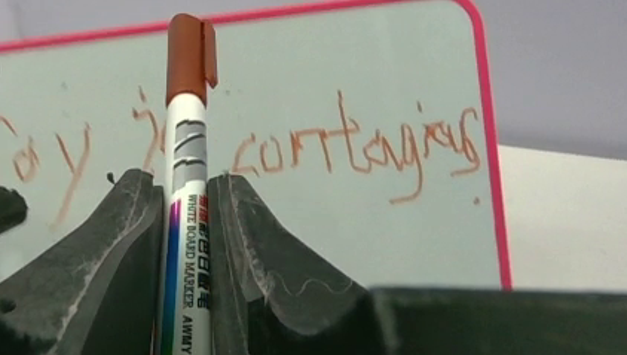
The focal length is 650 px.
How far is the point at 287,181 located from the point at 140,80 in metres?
0.109

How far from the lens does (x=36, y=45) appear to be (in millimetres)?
375

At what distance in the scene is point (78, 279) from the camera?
0.080m

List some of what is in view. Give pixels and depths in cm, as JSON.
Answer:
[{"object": "whiteboard", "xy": [315, 70], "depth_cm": 39.2}, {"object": "white marker", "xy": [183, 239], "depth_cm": 12.4}]

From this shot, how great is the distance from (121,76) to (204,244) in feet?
0.936

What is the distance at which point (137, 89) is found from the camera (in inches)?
15.10

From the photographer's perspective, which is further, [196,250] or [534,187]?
[534,187]

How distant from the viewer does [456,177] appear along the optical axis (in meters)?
0.406

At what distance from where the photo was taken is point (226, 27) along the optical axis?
38.5 centimetres

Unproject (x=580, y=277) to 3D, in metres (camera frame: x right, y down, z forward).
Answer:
(0.211, 0.078, 0.577)

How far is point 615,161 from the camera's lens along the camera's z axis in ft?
2.320

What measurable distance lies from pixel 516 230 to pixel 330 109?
299 millimetres

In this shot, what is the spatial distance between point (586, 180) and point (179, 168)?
61.6cm

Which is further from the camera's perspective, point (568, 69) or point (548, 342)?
point (568, 69)

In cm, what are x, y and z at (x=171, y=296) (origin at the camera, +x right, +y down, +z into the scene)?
(-2.6, 2.2, 11.7)

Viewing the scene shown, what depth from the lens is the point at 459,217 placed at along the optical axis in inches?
16.09

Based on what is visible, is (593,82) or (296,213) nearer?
(296,213)

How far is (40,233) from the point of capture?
15.28 inches
